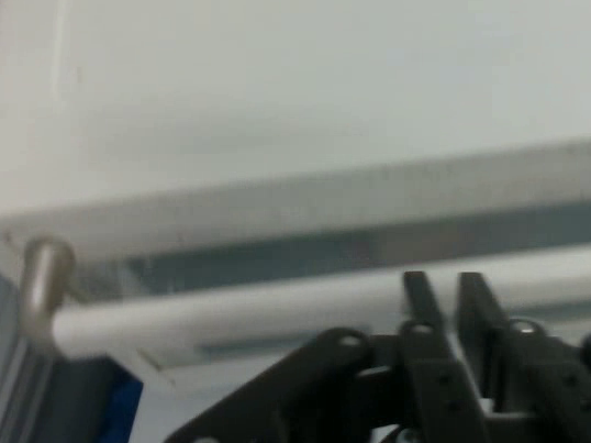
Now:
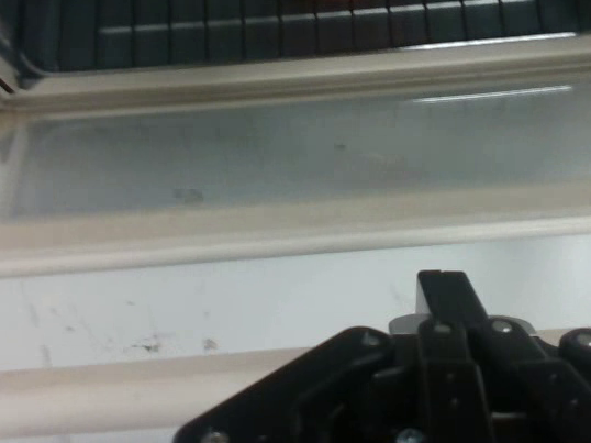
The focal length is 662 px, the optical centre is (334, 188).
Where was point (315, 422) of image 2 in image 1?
on the gripper
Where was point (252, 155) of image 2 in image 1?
hidden
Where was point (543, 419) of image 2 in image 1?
on the gripper
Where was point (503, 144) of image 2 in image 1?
hidden
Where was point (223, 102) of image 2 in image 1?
hidden
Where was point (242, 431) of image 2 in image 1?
on the gripper
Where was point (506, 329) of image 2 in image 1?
on the gripper
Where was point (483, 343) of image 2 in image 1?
on the gripper
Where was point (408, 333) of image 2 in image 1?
on the gripper
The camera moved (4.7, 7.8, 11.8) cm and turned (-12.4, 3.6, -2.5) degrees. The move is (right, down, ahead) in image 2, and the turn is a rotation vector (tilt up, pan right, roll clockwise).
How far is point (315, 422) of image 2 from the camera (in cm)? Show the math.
Match in image 1: it moves with the camera, so can't triangulate
Depth ≈ 11.8 cm
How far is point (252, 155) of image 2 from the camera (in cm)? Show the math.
Match in image 1: hidden, so can't triangulate
Depth ≈ 42.4 cm
